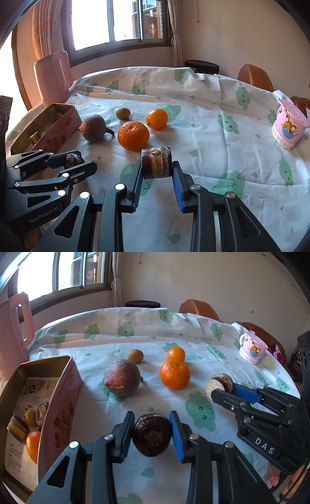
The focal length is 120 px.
<question>20 cm: is the point at (x=165, y=72) farther than that from the camera?</question>
<answer>Yes.</answer>
<question>Which is farther from the spot the photo was taken from, the point at (x=233, y=190) or the point at (x=133, y=87)? Use a full sentence.</question>
<answer>For the point at (x=233, y=190) versus the point at (x=133, y=87), the deeper object is the point at (x=133, y=87).</answer>
<question>From the camera's point of view, is the point at (x=157, y=102) or the point at (x=232, y=172) farther away? Use a full sentence.</question>
<answer>Between the point at (x=232, y=172) and the point at (x=157, y=102), the object deeper in the scene is the point at (x=157, y=102).</answer>
<question>At what distance from the camera does the point at (x=149, y=206) appear? Use a full sentence.</question>
<answer>In camera coordinates, the point at (x=149, y=206) has a depth of 11.6 cm.</answer>
<question>Estimate the distance between the camera and the point at (x=92, y=184). Use a full sentence.</question>
<answer>The estimated depth of the point at (x=92, y=184) from the camera is 13.4 cm.</answer>
